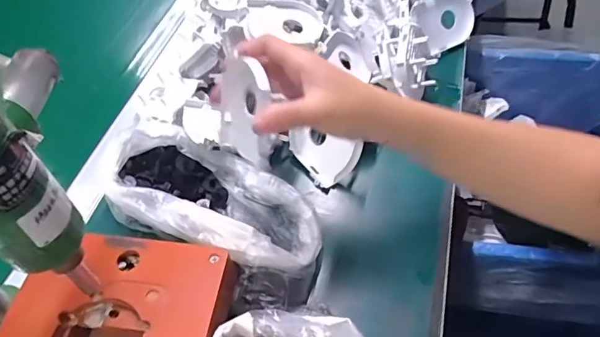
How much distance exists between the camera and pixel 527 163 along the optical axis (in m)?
0.37

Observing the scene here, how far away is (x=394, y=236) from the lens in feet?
1.59

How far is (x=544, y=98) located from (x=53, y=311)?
31.93 inches

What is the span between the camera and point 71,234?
26.6cm

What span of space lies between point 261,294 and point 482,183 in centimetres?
20.1

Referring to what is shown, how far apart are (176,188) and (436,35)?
14.20 inches

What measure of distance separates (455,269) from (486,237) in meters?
0.12

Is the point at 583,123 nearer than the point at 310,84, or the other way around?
the point at 310,84

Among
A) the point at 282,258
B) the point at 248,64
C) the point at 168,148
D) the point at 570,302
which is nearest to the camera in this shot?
the point at 248,64

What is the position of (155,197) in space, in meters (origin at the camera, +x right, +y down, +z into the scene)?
(-0.132, 0.027, 0.438)

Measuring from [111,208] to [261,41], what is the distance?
0.22 meters

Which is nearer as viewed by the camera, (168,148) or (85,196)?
(85,196)

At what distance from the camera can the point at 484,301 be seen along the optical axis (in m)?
0.65

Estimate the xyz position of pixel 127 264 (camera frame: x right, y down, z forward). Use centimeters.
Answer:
(-13.4, 7.5, 37.3)

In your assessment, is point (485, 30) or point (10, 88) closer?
point (10, 88)

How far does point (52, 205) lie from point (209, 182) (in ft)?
0.82

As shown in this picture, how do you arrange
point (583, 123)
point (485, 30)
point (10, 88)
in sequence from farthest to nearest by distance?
1. point (485, 30)
2. point (583, 123)
3. point (10, 88)

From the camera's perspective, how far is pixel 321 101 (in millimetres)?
346

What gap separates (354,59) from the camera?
1.769ft

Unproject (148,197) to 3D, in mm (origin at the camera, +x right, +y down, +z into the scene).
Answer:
(-139, 26, 438)

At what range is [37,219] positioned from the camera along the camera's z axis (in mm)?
234

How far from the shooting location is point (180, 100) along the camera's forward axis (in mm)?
524

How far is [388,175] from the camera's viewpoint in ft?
1.62
